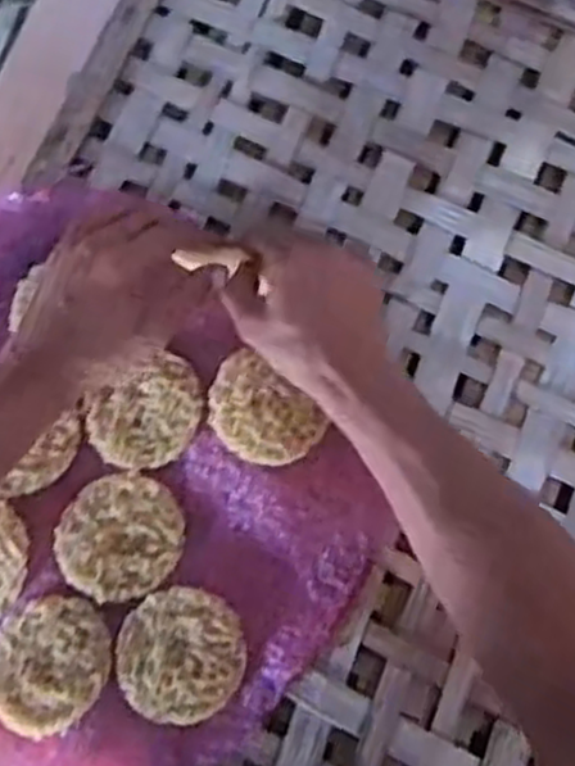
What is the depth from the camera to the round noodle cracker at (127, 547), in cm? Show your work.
Edges: (118, 472), (118, 605)
Real size across the view ≈ 8.7 cm
Size in pixels = 605 - 472 = 133 px
Focal length ≈ 950 px
Depth = focal length × real size / size in pixels = 950 × 8.7 / 133 = 62.1 cm
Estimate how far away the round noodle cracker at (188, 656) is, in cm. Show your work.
Edges: (180, 585), (180, 727)
Real size across the view ≈ 8.9 cm
Size in pixels = 727 - 585 = 142 px
Depth = focal length × real size / size in pixels = 950 × 8.9 / 142 = 59.5 cm
